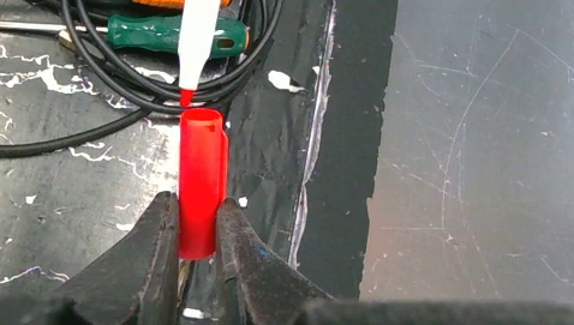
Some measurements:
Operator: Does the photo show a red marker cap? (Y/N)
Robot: Y
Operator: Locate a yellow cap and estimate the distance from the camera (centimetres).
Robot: Not in this picture
